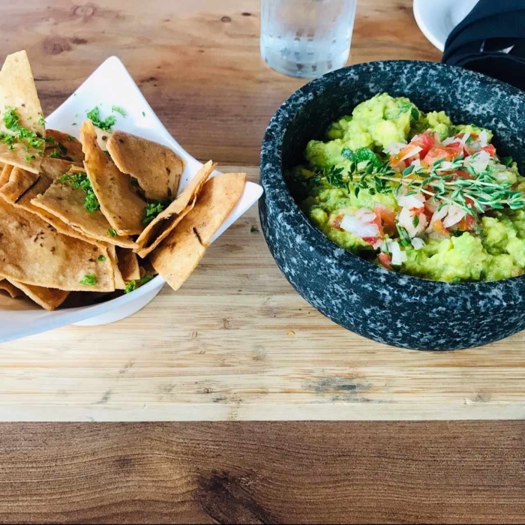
Quick one: depth of the tortilla chip at <197, 229>? Give it in millimetres. Just the number. -> 503
What is the distance between the tortilla chip at <197, 229> and point <22, 299>, measured point to point? Give it in millimetres. Just the number. -> 111
I want the one farther from the camera, point <464, 263> or point <161, 148>. -> point <161, 148>
Camera-to-point <22, 299> range? Give it in millimetres. Just the number. -> 492
how far away is point <506, 363> from the camera in this shot
Give it in millimetres. Just the number. -> 521
